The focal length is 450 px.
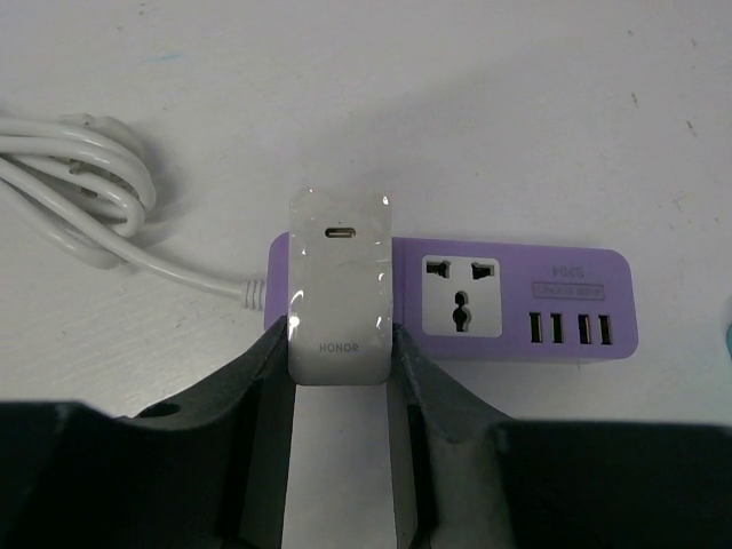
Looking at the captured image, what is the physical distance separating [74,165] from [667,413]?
288 mm

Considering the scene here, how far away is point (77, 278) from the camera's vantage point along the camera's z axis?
0.20 meters

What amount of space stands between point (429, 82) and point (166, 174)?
0.14 m

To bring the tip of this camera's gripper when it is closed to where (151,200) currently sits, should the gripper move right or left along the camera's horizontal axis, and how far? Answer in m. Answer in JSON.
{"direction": "left", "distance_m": 0.087}

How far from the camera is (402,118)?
235mm

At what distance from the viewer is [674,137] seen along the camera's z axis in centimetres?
25.0

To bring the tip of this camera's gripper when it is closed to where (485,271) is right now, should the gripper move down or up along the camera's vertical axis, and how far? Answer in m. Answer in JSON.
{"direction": "up", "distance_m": 0.020}

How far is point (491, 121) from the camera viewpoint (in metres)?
0.24

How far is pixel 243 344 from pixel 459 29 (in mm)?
209

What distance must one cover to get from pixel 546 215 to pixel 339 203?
0.453 ft

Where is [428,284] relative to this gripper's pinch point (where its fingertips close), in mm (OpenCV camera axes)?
(32, -15, 34)

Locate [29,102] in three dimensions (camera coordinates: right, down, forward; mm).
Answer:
(-162, -85, 214)

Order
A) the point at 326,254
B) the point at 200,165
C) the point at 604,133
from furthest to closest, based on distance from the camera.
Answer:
the point at 604,133 → the point at 200,165 → the point at 326,254

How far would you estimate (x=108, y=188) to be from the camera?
7.20 inches

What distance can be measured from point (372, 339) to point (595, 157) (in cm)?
18.6

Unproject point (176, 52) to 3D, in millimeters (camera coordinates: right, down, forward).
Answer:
(-97, -117, 229)

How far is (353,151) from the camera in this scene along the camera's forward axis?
0.745ft

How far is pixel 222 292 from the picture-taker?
7.95 inches

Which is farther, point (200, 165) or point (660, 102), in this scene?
point (660, 102)

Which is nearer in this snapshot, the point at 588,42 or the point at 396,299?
the point at 396,299

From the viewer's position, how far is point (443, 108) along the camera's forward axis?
23.9 cm

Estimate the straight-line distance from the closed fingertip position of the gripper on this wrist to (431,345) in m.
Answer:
0.04

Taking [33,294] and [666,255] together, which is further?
[666,255]

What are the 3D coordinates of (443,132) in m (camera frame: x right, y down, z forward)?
(0.042, -0.076, 0.235)

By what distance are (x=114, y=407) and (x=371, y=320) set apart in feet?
0.42

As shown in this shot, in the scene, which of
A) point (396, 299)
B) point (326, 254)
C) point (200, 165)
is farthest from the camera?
point (200, 165)

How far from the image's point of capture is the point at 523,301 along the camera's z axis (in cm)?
18.7
